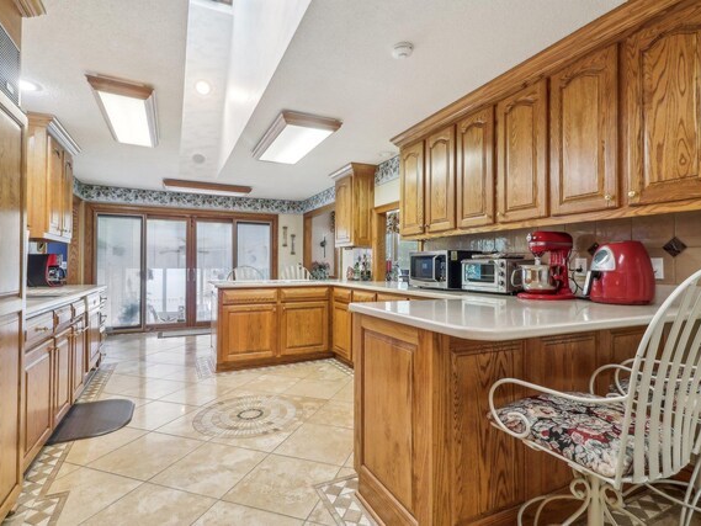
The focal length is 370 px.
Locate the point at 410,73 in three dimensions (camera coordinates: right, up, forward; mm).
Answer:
(376, 1178, 2299)

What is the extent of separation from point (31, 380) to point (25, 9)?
178 centimetres

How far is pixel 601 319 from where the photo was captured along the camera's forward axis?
1.28m

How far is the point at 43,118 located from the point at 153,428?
2664mm

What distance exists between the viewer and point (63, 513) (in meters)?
1.63

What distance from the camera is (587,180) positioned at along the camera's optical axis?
1962mm

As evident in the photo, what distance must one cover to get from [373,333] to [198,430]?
1.56 meters

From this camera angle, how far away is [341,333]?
4.09 m

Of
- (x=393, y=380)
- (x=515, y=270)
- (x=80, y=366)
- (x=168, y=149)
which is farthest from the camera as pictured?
(x=168, y=149)

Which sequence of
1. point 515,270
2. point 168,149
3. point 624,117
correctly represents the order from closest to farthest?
point 624,117
point 515,270
point 168,149

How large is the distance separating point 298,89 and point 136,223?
189 inches

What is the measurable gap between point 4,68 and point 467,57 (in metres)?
2.21

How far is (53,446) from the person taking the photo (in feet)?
7.33

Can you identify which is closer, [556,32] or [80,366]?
[556,32]

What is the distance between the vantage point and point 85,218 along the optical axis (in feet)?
18.7

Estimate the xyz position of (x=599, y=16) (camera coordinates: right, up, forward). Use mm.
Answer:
(1199, 1186, 1771)

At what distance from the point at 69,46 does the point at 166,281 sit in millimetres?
4681

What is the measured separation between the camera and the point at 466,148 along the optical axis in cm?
277

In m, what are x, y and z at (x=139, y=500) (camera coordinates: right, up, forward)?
(-0.97, -1.09, 1.72)

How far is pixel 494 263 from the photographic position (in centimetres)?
251

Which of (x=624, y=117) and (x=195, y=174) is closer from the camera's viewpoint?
(x=624, y=117)

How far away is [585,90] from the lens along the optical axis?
1969 mm

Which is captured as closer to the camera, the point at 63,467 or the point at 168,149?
the point at 63,467
